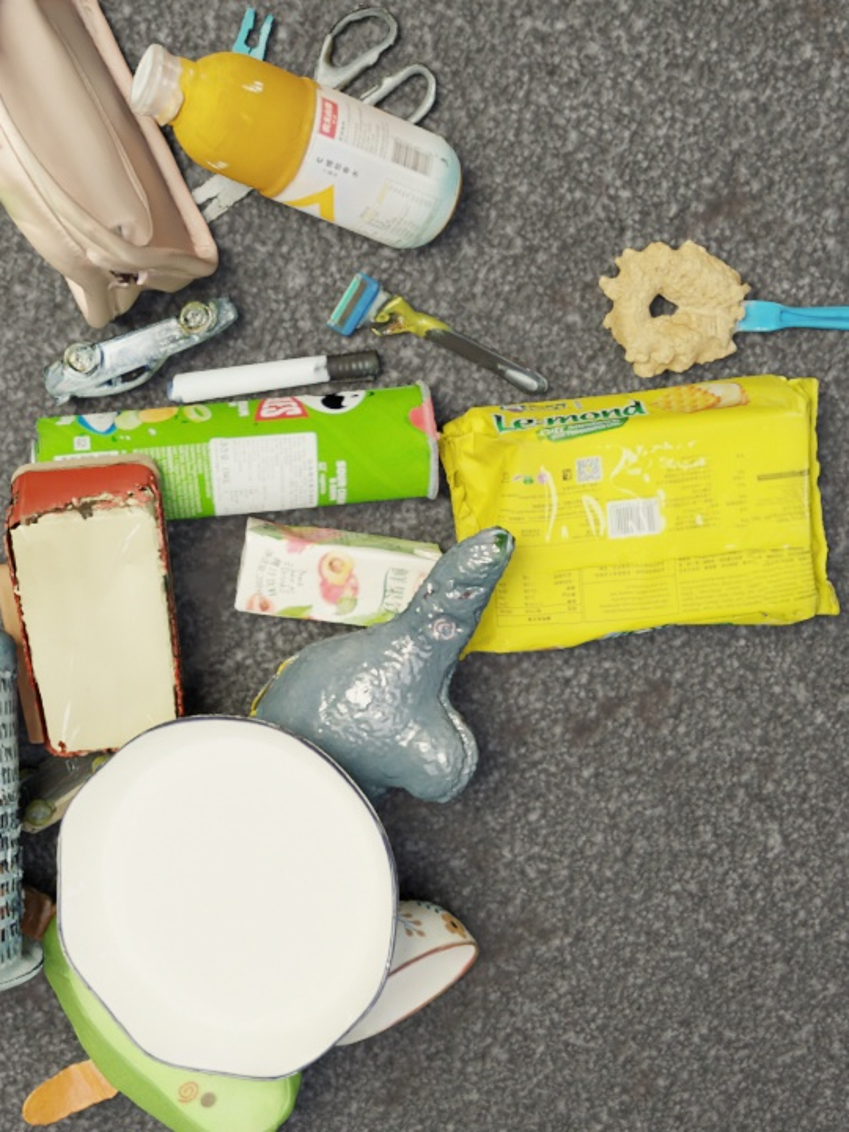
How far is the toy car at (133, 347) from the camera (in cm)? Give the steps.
Edges: (44, 385), (239, 316)
Actual span across the line of sight: about 12.2 cm
Apparent span = sqrt((239 - 44)^2 + (385 - 316)^2) = 207 px
Focal length: about 1440 px
Depth = focal length * actual span / apparent span = 1440 * 12.2 / 207 = 84.9 cm
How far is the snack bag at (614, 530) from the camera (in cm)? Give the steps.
Edges: (455, 533), (819, 495)
Actual span across the line of sight: about 22.7 cm
Apparent span = sqrt((819 - 455)^2 + (533 - 495)^2) = 366 px
Depth = focal length * actual span / apparent span = 1440 * 22.7 / 366 = 89.3 cm
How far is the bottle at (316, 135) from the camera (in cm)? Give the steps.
Edges: (134, 75), (455, 208)
Actual span across the line of sight: about 19.4 cm
Apparent span = sqrt((455 - 134)^2 + (208 - 75)^2) = 347 px
Depth = focal length * actual span / apparent span = 1440 * 19.4 / 347 = 80.5 cm
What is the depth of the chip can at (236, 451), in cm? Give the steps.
Edges: (35, 459), (438, 425)
Actual span across the line of sight: about 24.1 cm
Apparent span = sqrt((438 - 35)^2 + (459 - 425)^2) = 404 px
Depth = focal length * actual span / apparent span = 1440 * 24.1 / 404 = 85.9 cm
